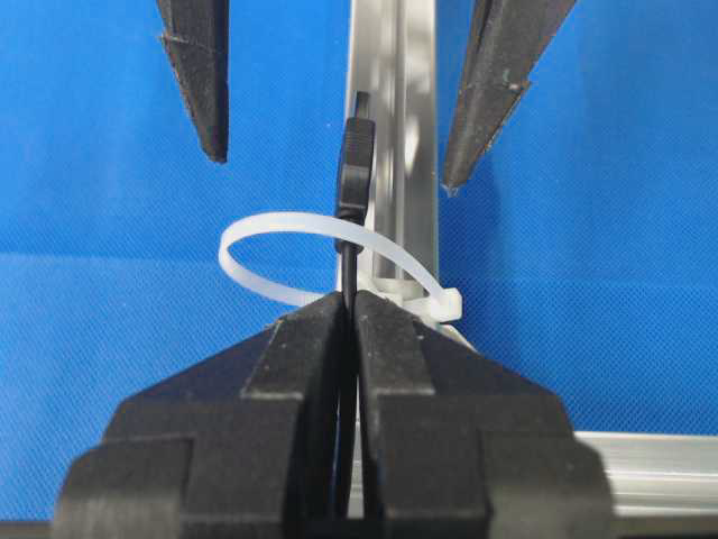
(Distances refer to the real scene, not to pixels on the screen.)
Q: distance between the point at <316, 33> and the point at <395, 90>? Use a full sentence. Measured point to point, the point at <316, 33> and the point at <395, 90> are 59 mm apart.
What depth does the camera see the point at <570, 398> at? Use a full sentence. In camera coordinates, the point at <570, 398> has a depth of 222 mm.
If you measured from the camera, would the point at <65, 122> or the point at <356, 236> be closer? Use a full sentence. Out of the point at <65, 122> and the point at <356, 236>, closest to the camera is the point at <356, 236>.
Along the viewing direction, how far away is the point at <647, 33>? Use a full sentence. The scene depth at the point at <647, 33> is 287 mm.
Tell which is farther away: the point at <395, 90> or the point at <577, 489>. Use a full sentence. Looking at the point at <395, 90> and the point at <577, 489>, the one further back is the point at <395, 90>.
